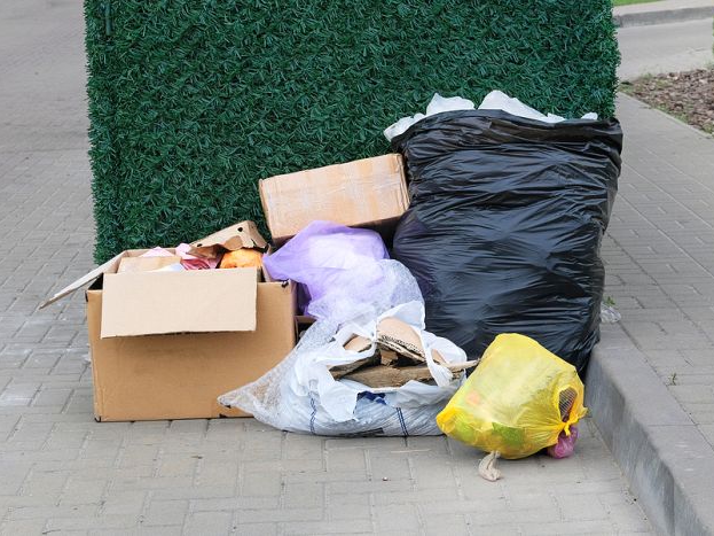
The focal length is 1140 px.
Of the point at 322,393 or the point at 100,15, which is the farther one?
the point at 100,15

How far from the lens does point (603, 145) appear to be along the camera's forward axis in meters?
4.90

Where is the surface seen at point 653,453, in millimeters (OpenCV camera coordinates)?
(981, 613, 3772)

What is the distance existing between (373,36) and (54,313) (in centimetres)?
216

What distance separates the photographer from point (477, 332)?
461 centimetres

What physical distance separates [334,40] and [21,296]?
2221mm

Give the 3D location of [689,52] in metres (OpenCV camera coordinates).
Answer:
(4.26, -2.76, 14.64)

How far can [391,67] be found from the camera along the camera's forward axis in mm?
5367

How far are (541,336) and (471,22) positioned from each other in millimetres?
1608

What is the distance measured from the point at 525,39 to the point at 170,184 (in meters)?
1.82

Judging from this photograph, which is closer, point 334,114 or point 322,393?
point 322,393

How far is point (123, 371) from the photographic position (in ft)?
15.0

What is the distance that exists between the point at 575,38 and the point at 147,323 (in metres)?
2.43

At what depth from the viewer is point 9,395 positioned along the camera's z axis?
4.88 m

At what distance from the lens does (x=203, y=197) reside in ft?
18.1

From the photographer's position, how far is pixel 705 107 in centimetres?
1084

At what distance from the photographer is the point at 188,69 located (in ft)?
17.5

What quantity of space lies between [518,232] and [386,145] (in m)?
1.05

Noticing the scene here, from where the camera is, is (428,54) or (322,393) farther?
(428,54)

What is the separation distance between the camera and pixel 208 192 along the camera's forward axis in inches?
217

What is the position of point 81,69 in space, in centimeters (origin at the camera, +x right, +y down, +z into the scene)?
(-359, -259, 1492)
